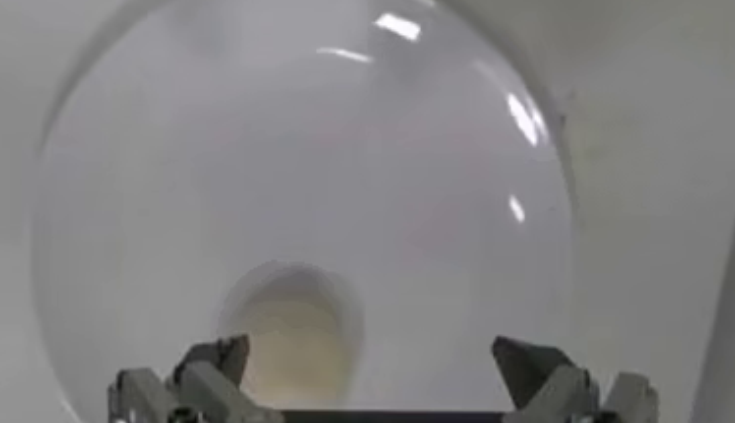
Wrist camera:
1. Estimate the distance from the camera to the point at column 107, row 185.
0.355 meters
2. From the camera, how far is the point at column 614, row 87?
0.444 meters
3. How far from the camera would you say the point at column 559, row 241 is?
0.434 meters
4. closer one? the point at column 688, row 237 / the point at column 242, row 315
the point at column 242, row 315
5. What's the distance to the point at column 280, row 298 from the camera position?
0.388 meters
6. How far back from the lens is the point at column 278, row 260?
0.387 meters
